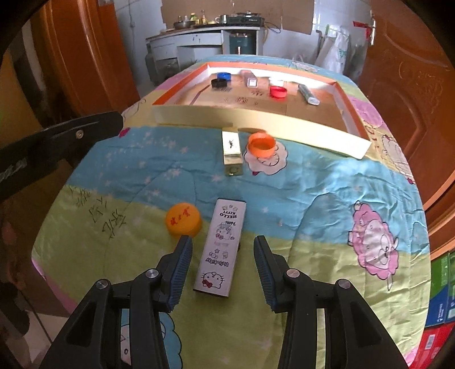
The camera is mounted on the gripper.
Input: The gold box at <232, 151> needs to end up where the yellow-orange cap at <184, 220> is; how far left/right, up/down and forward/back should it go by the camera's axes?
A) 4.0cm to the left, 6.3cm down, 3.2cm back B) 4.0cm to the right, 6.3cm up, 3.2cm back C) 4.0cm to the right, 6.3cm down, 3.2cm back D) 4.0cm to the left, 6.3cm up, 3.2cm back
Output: A) 4.0cm to the left, 6.3cm down, 3.2cm back
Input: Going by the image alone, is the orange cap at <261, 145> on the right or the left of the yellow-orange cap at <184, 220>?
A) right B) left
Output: A) right
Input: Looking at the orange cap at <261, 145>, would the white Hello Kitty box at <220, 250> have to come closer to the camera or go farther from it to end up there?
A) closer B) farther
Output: B) farther
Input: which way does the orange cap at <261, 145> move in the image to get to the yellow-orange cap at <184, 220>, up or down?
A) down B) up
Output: A) down
